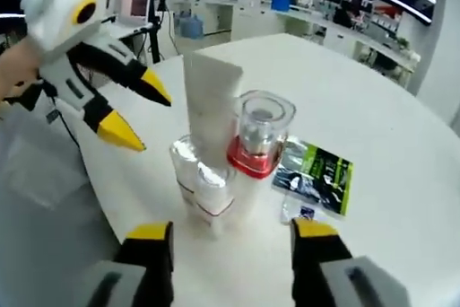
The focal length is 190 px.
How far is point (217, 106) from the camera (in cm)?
13.5
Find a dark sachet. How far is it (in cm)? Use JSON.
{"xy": [317, 174], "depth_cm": 27.7}
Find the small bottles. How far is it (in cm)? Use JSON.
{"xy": [200, 179], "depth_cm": 13.3}
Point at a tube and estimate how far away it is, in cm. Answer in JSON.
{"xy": [210, 107], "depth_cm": 14.0}
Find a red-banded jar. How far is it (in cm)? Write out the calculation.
Location: (260, 143)
Edges: (246, 173), (272, 93)
Apparent size = √((272 − 246)² + (173 − 93)²) = 84 px
Real size ≈ 6.0 cm
Distance = focal length × real size / apparent size = 190 × 6.0 / 84 = 13.6 cm
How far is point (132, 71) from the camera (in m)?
0.165
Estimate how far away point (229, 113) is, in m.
0.135
